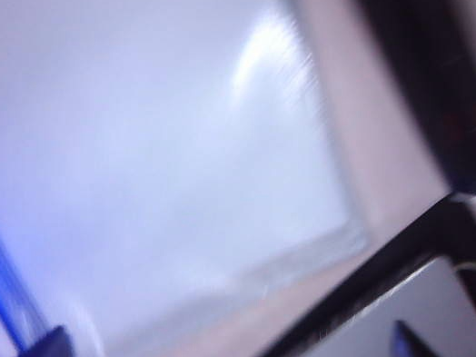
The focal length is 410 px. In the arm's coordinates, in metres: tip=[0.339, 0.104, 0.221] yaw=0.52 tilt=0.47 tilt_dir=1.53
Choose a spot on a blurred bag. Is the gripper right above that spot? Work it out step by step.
Blurred bag: at (161, 159)
Where the gripper would land: (190, 178)
Error right in the image: about -0.019 m
Error up in the image: about 0.015 m
Image right, in the arm's axes = (cos(yaw), sin(yaw)) = (cos(0.52), sin(0.52)) = (0.868, 0.497)
Image up, in the arm's axes = (-sin(yaw), cos(yaw)) = (-0.497, 0.868)
Move = error right * image right + error up * image up = -0.019 * (0.868, 0.497) + 0.015 * (-0.497, 0.868) = (-0.024, 0.004) m
Target = tip + move = (0.339, 0.104) + (-0.024, 0.004) = (0.315, 0.108) m
Distance to move = sqrt((-0.024)^2 + 0.004^2) = 0.024 m
Lined up (within 0.02 m)? 0.024 >= 0.02, so no
